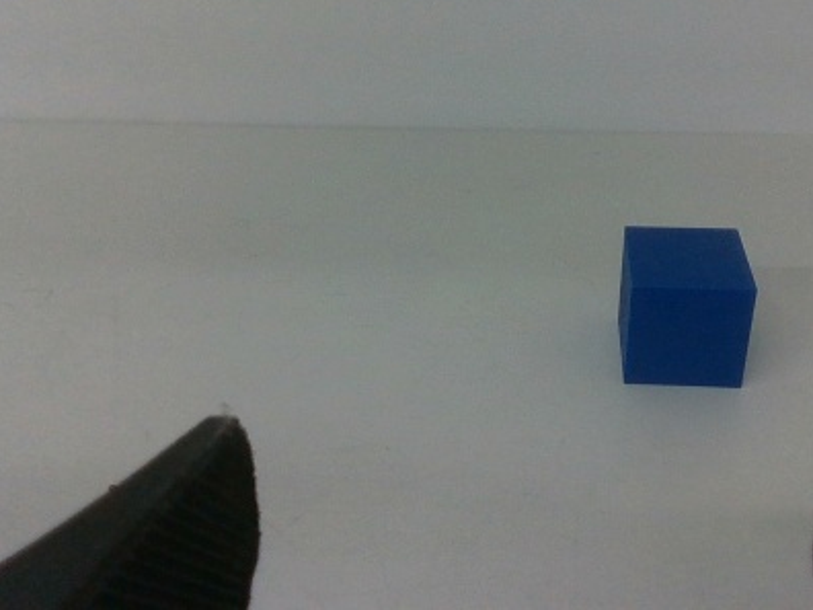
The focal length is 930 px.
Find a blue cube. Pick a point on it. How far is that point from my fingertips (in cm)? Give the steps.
Where the fingertips would meet: pixel (540, 486), depth ≈ 11.9 cm
Blue cube: pixel (686, 278), depth ≈ 36.8 cm
Forward = object depth - fingertip depth = 36.8 - 11.9 = 24.9 cm
Right of the fingertips ≈ 7.2 cm
Down from the fingertips ≈ -1.6 cm
Total distance = sqrt(forward^2 + right^2 + down^2) = sqrt(24.9^2 + 7.2^2 + (-1.6)^2) = 26.0 cm
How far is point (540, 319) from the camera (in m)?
0.444
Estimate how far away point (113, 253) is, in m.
0.489
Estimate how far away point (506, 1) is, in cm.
60.2
